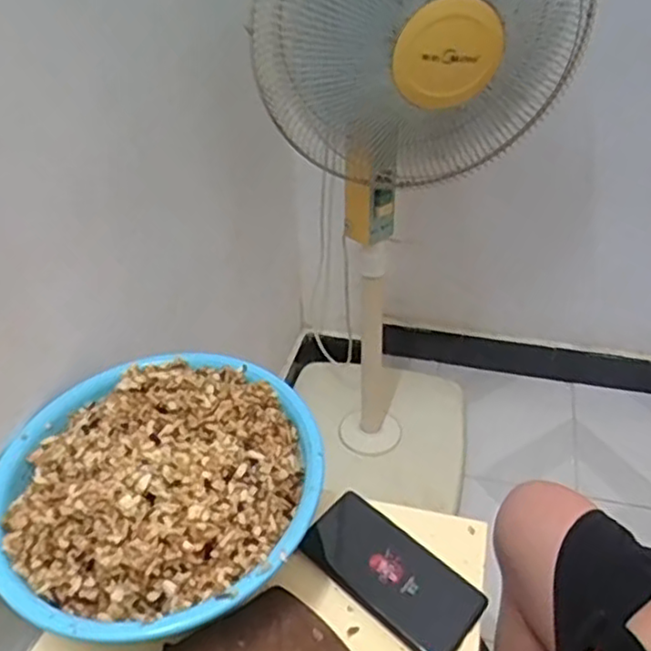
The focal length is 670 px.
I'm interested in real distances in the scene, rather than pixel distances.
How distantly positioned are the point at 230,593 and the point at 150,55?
0.498 metres

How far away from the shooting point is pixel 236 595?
49.2cm

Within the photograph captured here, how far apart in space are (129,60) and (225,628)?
0.516m

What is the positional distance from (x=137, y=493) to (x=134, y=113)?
0.383m

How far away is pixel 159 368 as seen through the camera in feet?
2.042

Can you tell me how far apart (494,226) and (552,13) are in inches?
20.77

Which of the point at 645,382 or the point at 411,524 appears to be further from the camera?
the point at 645,382

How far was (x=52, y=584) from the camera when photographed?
51.3 cm

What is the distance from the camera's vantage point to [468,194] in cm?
117.6

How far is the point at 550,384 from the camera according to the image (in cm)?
134.4

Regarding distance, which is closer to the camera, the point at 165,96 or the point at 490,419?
the point at 165,96

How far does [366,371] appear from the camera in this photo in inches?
50.45

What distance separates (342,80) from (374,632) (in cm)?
53.8

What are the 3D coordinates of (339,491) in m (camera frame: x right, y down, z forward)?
(0.025, 0.281, 1.169)

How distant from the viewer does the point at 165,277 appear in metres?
0.893

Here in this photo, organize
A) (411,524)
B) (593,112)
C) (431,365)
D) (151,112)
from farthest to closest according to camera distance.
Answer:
(431,365) > (593,112) > (151,112) > (411,524)

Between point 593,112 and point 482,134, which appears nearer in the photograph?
point 482,134

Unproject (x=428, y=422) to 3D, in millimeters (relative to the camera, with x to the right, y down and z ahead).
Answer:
(194, 182, 1265)

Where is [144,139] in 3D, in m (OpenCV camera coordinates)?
(-0.194, -0.200, 0.714)

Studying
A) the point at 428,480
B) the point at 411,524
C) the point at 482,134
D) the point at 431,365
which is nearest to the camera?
the point at 411,524

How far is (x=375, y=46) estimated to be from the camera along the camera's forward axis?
0.672 meters

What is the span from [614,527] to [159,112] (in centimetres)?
62.3

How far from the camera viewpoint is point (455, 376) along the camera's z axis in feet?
4.485
